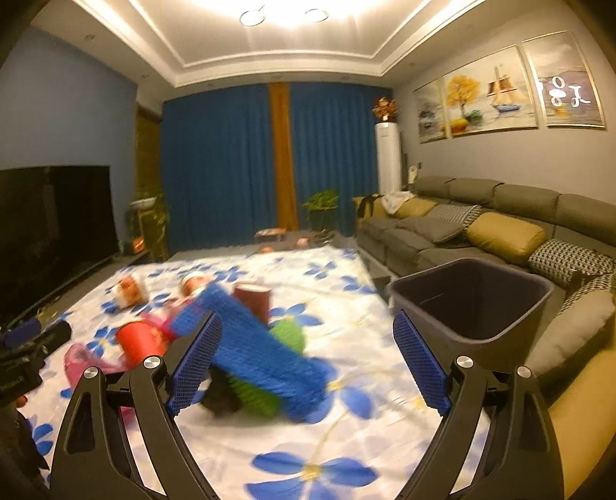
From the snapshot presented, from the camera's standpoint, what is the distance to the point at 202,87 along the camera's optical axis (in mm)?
2573

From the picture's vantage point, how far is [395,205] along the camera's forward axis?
8.438ft

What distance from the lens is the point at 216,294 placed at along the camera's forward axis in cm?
24.2

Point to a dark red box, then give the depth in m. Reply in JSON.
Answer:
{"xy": [252, 300], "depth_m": 0.285}

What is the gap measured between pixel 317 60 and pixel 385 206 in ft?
7.30

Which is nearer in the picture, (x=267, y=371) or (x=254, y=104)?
(x=267, y=371)

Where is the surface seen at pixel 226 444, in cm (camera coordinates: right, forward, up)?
(-7.6, 16.1, -18.2)

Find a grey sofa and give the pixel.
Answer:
[442, 257]

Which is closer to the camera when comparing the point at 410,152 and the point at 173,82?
the point at 173,82

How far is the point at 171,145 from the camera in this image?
2882mm

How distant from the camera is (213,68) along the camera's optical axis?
91.60 inches

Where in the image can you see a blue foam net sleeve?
(262,346)

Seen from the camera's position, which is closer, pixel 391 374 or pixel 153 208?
pixel 391 374

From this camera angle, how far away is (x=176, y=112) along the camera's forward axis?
2.76 m

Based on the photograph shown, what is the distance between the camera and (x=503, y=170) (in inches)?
57.83

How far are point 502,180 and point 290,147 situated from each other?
2704mm

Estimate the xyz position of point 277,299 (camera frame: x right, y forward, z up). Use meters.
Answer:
(-0.055, 0.445, -0.091)

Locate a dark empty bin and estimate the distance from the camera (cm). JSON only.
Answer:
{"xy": [470, 304], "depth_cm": 38.4}

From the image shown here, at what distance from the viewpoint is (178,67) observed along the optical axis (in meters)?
2.04

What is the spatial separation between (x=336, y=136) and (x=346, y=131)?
183 millimetres

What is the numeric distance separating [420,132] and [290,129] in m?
1.82
